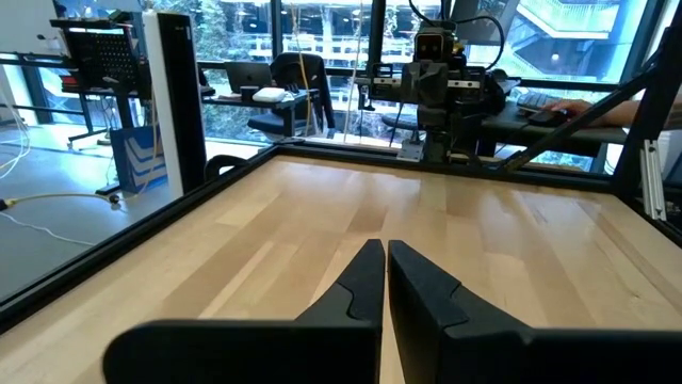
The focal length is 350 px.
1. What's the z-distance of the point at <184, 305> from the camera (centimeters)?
34.2 cm.
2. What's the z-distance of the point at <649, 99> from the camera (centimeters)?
60.3 cm.
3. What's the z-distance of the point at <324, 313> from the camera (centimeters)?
6.2 cm.
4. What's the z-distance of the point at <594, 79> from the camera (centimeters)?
312.8 cm.
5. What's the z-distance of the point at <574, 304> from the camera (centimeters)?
36.9 cm.
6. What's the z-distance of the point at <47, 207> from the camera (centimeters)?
242.7 cm.
